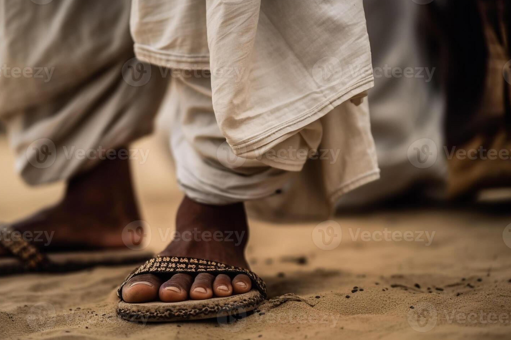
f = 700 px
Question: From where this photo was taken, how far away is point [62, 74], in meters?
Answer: 0.741 m, roughly.

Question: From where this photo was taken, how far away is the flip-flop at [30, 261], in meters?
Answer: 0.710 m, roughly.

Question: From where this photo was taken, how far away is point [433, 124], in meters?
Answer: 1.003 m, roughly.

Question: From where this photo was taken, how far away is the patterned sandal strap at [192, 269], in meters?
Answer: 0.567 m, roughly.

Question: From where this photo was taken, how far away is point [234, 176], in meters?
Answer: 0.588 m, roughly.

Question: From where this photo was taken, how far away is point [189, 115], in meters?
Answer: 0.610 m, roughly.

